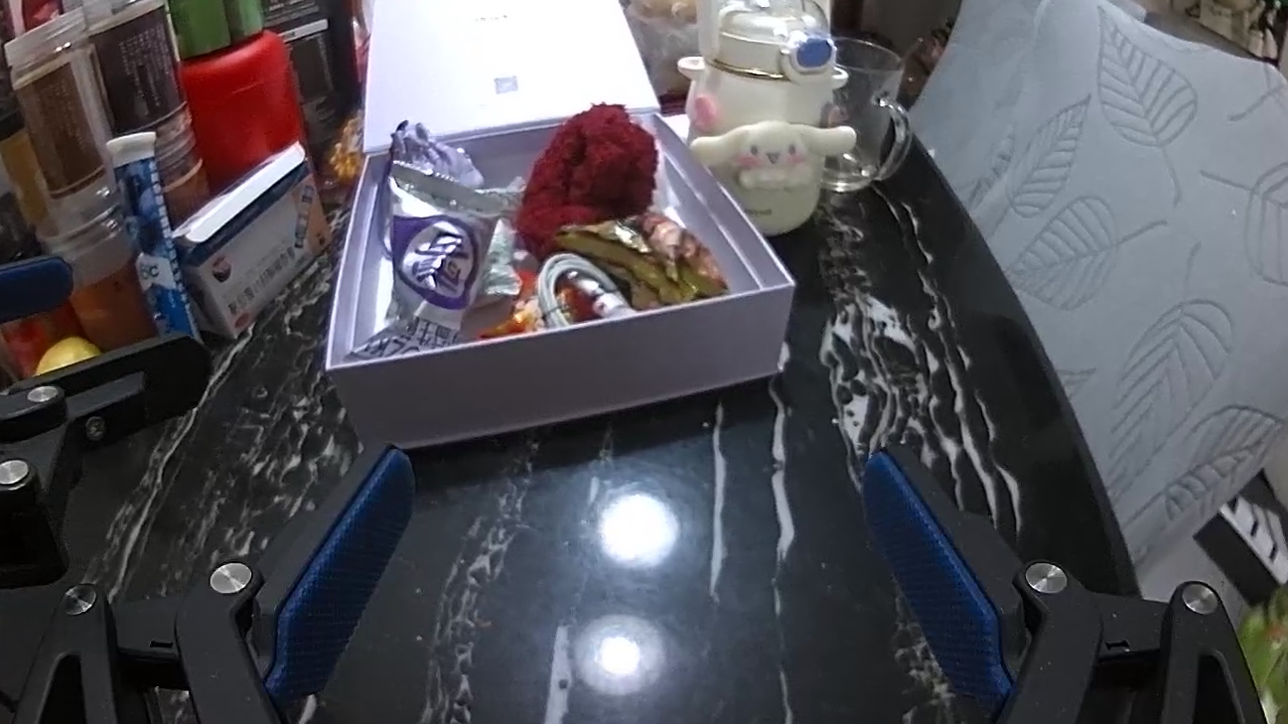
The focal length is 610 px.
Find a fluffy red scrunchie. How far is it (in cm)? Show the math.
Position in the image: (593, 173)
Edge pixels: (521, 202), (654, 142)
Apparent size = √((654 − 521)² + (202 − 142)²) = 146 px
Physical size ≈ 8.8 cm
Depth = focal length × physical size / apparent size = 610 × 8.8 / 146 = 36.8 cm
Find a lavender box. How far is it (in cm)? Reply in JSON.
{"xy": [500, 29], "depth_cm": 47.6}
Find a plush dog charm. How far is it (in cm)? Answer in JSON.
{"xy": [770, 164], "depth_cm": 35.4}
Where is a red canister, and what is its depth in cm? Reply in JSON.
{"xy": [240, 91], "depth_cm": 34.8}
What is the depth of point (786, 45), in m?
0.33
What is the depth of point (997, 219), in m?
0.51
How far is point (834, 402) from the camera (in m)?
0.30
